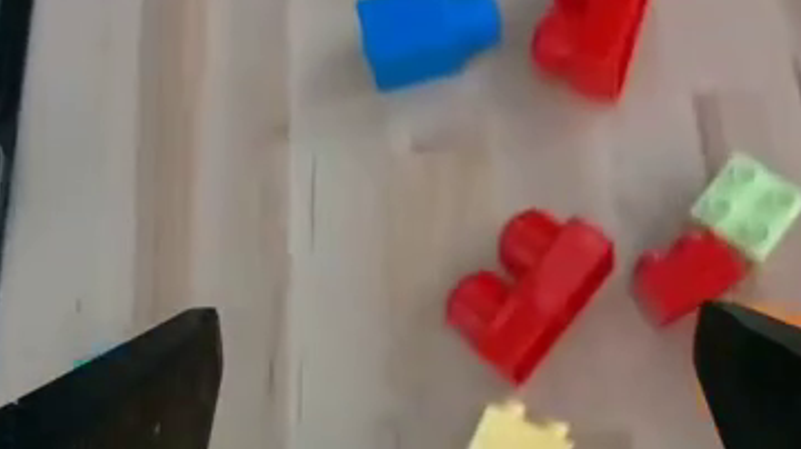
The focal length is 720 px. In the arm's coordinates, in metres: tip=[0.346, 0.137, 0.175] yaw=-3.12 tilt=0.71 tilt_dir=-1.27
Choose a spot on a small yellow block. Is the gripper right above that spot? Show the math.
Small yellow block: pixel (519, 447)
Where the gripper would land: (541, 416)
Offset right in the picture ~ -0.006 m
Offset up in the picture ~ -0.012 m
Picture right, in the arm's axes = (cos(yaw), sin(yaw)) = (cos(-3.12), sin(-3.12)) = (-1.000, -0.022)
Picture up, in the arm's axes = (-sin(yaw), cos(yaw)) = (0.022, -1.000)
Move = offset right * picture right + offset up * picture up = -0.006 * (-1.000, -0.022) + (-0.012) * (0.022, -1.000) = (0.006, 0.012) m
Goal = tip + move = (0.346, 0.137) + (0.006, 0.012) = (0.352, 0.149) m
Length of the move = sqrt(0.006**2 + 0.012**2) = 0.013 m
Lined up (within 0.02 m)? 0.013 < 0.02, so yes
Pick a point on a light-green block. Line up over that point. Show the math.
Light-green block: pixel (748, 203)
Where the gripper would land: (541, 416)
Offset right in the picture ~ 0.083 m
Offset up in the picture ~ 0.075 m
Picture right, in the arm's axes = (cos(yaw), sin(yaw)) = (cos(-3.12), sin(-3.12)) = (-1.000, -0.022)
Picture up, in the arm's axes = (-sin(yaw), cos(yaw)) = (0.022, -1.000)
Move = offset right * picture right + offset up * picture up = 0.083 * (-1.000, -0.022) + 0.075 * (0.022, -1.000) = (-0.081, -0.077) m
Goal = tip + move = (0.346, 0.137) + (-0.081, -0.077) = (0.265, 0.060) m
Length of the move = sqrt((-0.081)**2 + (-0.077)**2) = 0.112 m
Lined up before the move (within 0.02 m)? 0.112 >= 0.02, so no
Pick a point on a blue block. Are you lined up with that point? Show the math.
Blue block: pixel (428, 30)
Where the gripper would land: (541, 416)
Offset right in the picture ~ -0.037 m
Offset up in the picture ~ 0.155 m
Picture right, in the arm's axes = (cos(yaw), sin(yaw)) = (cos(-3.12), sin(-3.12)) = (-1.000, -0.022)
Picture up, in the arm's axes = (-sin(yaw), cos(yaw)) = (0.022, -1.000)
Move = offset right * picture right + offset up * picture up = -0.037 * (-1.000, -0.022) + 0.155 * (0.022, -1.000) = (0.040, -0.154) m
Goal = tip + move = (0.346, 0.137) + (0.040, -0.154) = (0.386, -0.017) m
Length of the move = sqrt(0.040**2 + (-0.154)**2) = 0.159 m
Lined up (within 0.02 m)? 0.159 >= 0.02, so no
